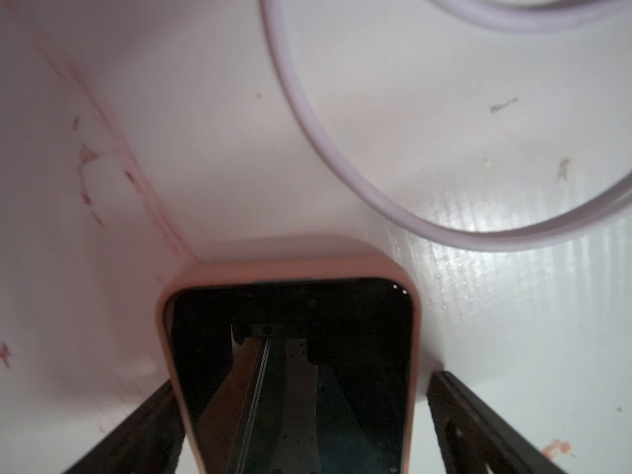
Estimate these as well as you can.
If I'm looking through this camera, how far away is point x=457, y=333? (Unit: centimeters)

approx. 9.2 cm

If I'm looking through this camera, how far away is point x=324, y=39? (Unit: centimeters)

approx. 6.4 cm

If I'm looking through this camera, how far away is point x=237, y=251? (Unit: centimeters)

approx. 8.1 cm

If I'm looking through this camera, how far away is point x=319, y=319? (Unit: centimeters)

approx. 7.4 cm

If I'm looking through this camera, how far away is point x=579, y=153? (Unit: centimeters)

approx. 7.3 cm

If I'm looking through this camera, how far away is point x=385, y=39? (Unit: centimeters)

approx. 6.4 cm

